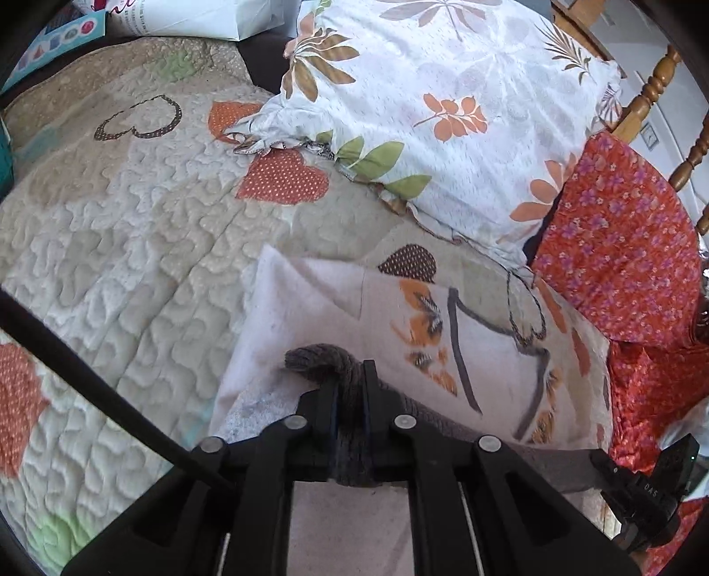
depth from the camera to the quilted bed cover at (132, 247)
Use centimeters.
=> Roughly 14.6 centimeters.
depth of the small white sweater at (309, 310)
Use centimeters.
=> Roughly 18.0 centimeters.
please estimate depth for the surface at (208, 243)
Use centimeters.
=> Roughly 18.2 centimeters.
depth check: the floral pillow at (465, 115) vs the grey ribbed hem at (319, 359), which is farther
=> The floral pillow.
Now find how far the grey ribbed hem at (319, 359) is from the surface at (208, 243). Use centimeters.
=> Roughly 12.5 centimeters.
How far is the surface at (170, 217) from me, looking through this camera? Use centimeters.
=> Roughly 17.2 centimeters.
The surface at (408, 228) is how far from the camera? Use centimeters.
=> Roughly 28.6 centimeters.
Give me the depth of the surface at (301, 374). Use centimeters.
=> Roughly 14.5 centimeters.
